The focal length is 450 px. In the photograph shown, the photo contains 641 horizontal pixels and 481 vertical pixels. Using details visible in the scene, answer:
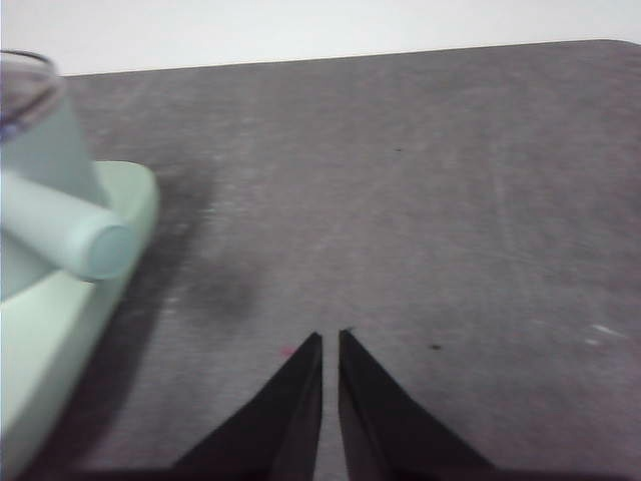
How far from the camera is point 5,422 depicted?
0.191m

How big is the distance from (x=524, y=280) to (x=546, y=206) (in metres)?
0.094

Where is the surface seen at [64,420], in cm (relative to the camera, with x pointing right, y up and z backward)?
(-14.6, -10.1, -25.1)

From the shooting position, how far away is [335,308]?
12.00 inches

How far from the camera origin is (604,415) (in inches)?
9.36

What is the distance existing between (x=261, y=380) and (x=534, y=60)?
1.931ft

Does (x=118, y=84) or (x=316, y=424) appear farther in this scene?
(x=118, y=84)

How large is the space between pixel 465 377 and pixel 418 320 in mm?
47

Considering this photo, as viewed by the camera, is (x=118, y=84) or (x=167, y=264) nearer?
(x=167, y=264)

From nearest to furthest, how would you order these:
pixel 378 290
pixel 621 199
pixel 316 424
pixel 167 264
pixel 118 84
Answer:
pixel 316 424
pixel 378 290
pixel 167 264
pixel 621 199
pixel 118 84

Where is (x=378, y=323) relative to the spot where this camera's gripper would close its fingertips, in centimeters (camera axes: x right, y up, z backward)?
(3.1, -2.5, -17.0)

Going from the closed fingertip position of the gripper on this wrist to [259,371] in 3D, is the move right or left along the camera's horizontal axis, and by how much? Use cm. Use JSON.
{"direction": "left", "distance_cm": 4.2}

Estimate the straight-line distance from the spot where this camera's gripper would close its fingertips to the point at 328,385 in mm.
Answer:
146

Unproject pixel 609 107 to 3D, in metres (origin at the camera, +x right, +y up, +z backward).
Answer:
(0.315, 0.147, -0.508)

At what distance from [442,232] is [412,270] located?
0.050 meters

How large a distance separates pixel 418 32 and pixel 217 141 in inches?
14.27

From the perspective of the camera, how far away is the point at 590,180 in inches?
15.78

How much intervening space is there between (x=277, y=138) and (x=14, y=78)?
0.850 ft

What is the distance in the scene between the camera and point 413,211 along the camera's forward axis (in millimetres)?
382

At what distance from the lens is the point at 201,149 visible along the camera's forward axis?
485mm

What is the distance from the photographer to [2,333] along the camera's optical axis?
23.0cm

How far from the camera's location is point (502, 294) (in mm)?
306

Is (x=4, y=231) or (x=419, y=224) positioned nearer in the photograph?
(x=4, y=231)

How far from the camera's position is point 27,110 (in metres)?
0.231

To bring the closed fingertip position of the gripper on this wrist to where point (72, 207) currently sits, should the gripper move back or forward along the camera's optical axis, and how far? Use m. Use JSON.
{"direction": "forward", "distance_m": 0.070}

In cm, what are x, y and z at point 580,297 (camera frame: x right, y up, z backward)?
(16.6, -3.8, -30.0)

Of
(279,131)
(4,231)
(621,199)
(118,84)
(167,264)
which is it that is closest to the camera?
(4,231)
